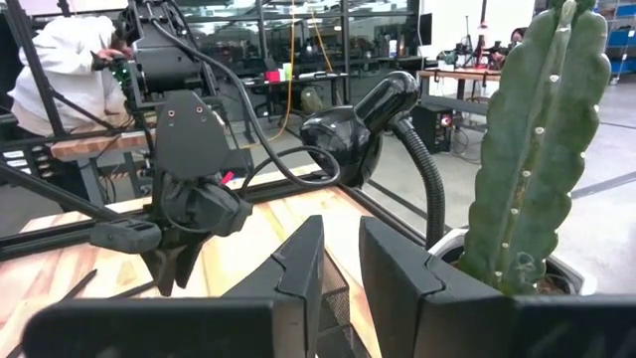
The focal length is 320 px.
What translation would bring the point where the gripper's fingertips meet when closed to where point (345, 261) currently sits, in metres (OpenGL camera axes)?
(0.038, -0.124, -0.434)

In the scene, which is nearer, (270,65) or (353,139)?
(353,139)

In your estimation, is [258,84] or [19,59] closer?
[19,59]

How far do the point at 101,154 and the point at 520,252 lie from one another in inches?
65.54

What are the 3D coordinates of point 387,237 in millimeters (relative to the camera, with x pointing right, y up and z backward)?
(19, -17, -87)

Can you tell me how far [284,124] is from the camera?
3886 millimetres

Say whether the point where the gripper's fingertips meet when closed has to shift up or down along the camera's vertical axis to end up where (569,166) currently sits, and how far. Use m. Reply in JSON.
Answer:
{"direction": "up", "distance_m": 0.025}

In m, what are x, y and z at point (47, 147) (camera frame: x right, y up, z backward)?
(-1.238, 0.130, -1.472)

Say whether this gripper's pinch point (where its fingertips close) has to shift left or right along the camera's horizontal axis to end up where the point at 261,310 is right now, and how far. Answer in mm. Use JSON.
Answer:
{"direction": "left", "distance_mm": 16}

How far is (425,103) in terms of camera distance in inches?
135.80

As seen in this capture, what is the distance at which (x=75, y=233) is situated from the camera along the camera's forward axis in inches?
25.48

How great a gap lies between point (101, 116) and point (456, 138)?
318.5cm

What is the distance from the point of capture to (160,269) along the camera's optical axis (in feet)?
1.141

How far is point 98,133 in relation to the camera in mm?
1528

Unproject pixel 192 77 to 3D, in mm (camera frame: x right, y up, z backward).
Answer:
(-126, 101, -329)

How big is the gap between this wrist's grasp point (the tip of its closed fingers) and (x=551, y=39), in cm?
20.4

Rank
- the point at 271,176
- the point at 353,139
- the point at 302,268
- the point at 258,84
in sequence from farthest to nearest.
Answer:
the point at 258,84, the point at 271,176, the point at 353,139, the point at 302,268

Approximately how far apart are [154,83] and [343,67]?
4.281m

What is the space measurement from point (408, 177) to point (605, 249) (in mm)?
1429

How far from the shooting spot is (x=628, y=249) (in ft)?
5.993

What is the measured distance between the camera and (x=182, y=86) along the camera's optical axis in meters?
0.329

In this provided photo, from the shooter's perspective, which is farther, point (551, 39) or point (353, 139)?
point (353, 139)

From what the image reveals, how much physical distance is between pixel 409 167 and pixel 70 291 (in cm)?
297.9

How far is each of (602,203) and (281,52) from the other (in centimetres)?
363.1

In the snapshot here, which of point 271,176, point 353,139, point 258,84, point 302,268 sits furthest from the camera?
point 258,84

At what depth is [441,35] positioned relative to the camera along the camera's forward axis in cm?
363.3

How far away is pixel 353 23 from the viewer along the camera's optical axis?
4352 millimetres
